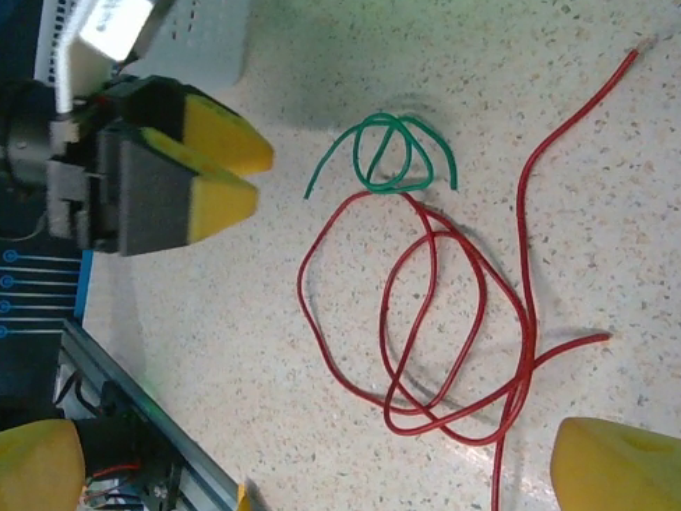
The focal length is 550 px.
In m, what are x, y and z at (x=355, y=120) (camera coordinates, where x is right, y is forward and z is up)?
(0.009, 0.361, 0.089)

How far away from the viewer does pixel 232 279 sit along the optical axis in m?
0.46

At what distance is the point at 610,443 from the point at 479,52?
0.26 meters

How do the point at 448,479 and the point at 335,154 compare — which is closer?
the point at 448,479

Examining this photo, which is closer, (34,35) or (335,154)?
(335,154)

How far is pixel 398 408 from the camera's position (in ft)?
1.00

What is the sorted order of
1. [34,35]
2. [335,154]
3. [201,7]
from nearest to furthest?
[335,154] → [201,7] → [34,35]

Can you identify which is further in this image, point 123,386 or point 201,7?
point 123,386

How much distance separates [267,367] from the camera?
0.41m

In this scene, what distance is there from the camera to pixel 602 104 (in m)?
0.24

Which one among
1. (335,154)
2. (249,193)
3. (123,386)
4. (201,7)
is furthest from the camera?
(123,386)

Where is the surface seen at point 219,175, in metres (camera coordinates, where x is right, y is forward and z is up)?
(-0.057, 0.254, 0.038)

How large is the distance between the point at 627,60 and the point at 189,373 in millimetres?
419

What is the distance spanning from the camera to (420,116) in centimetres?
32.1

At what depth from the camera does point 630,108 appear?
0.775 ft

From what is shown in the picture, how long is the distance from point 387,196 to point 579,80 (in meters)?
0.12

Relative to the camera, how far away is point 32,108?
0.27 m

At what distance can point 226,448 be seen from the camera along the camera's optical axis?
0.44 m

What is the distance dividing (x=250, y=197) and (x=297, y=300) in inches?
5.53

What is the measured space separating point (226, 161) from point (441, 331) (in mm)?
160

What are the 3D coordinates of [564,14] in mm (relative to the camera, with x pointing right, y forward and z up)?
(105, 260, 114)

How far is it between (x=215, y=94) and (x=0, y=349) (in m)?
0.52

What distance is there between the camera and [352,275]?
0.35 meters
